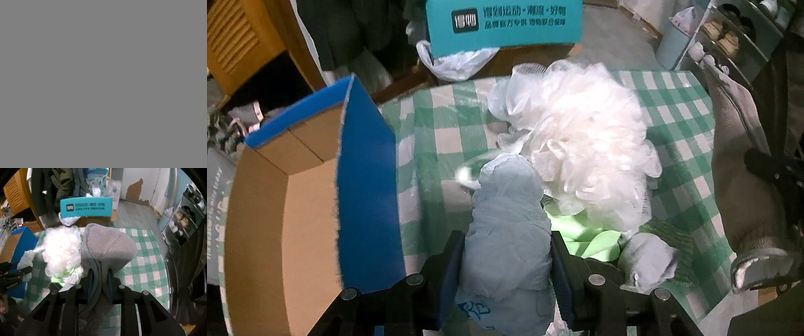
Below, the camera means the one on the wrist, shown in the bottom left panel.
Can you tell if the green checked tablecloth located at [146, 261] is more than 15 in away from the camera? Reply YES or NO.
NO
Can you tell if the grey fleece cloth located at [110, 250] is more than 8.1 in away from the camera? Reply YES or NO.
NO
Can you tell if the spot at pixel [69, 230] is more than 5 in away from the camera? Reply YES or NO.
YES
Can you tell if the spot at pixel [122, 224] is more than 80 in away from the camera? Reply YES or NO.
NO
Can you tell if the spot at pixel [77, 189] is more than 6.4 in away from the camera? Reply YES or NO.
YES
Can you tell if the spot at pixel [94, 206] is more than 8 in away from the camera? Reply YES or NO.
YES
